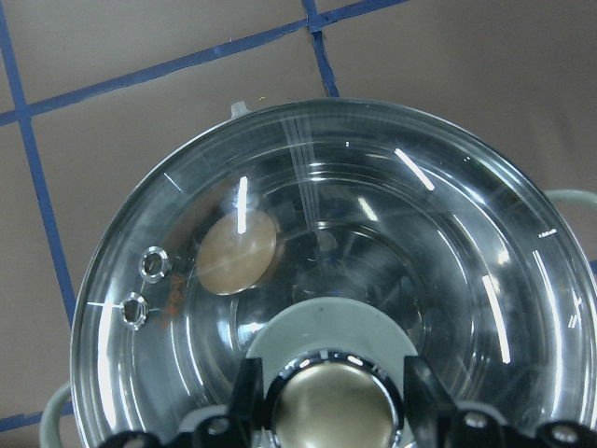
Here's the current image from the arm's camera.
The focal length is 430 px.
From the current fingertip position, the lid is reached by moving 6.3 centimeters left, 4.2 centimeters up and 10.9 centimeters forward.
